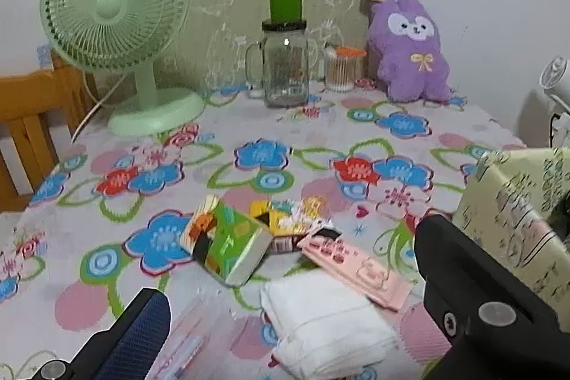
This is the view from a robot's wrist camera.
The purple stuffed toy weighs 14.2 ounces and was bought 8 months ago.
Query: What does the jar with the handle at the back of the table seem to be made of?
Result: It seems to be made of clear glass.
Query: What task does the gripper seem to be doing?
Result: It seems to be getting ready to pick up or tidy the small items on the table.
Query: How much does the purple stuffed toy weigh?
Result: 14.2 ounces
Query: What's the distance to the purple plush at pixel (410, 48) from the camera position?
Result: 59.5 cm.
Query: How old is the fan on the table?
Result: I can't tell the fan's age from a photo.
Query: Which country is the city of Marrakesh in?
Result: Morocco
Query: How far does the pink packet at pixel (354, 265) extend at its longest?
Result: 9.2 cm.
